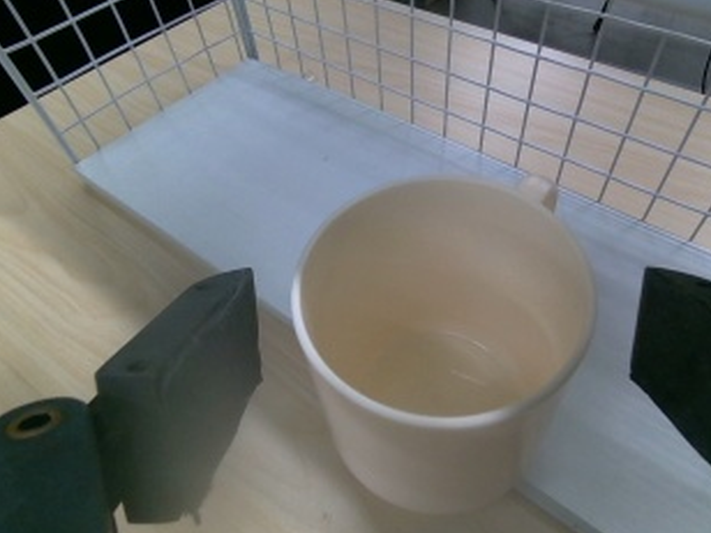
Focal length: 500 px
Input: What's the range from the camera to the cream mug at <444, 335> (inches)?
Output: 8.6 in
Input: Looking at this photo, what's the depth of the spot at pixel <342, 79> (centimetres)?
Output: 38.3 cm
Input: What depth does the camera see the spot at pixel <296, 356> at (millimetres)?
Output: 243 mm
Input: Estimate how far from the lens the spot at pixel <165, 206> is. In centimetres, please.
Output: 30.5 cm
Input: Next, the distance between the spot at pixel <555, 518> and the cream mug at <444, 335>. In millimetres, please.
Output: 83 mm
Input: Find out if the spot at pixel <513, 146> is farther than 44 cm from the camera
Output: No
